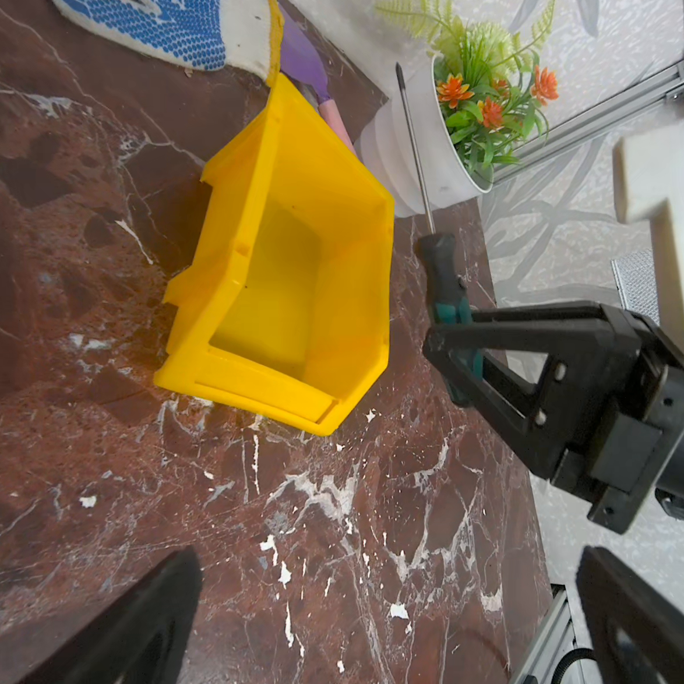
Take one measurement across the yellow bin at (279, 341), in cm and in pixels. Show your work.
True span ≈ 18.3 cm
Edge pixels: (251, 410), (335, 134)
Apparent span = √((335 − 251)² + (410 − 134)²) = 288 px
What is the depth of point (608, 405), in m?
0.163
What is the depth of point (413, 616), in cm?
35.1
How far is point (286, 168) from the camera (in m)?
0.287
